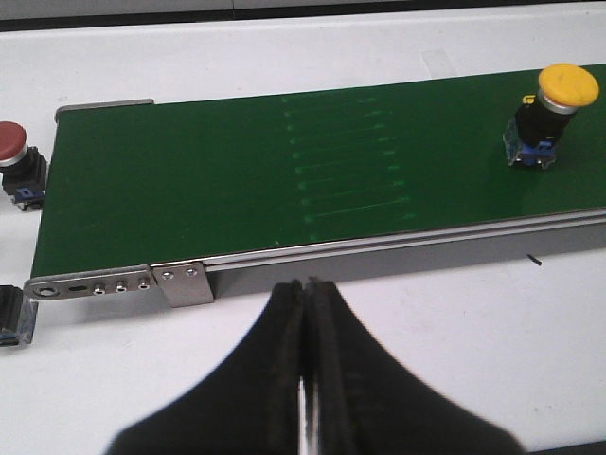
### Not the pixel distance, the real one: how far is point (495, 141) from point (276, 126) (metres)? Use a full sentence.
The distance separating point (495, 141) and point (276, 126) is roughly 0.179 m.

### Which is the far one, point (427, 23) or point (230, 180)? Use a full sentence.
Of point (427, 23) and point (230, 180), the one farther from the camera is point (427, 23).

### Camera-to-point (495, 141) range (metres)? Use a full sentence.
Looking through the camera, point (495, 141) is about 0.380 m away.

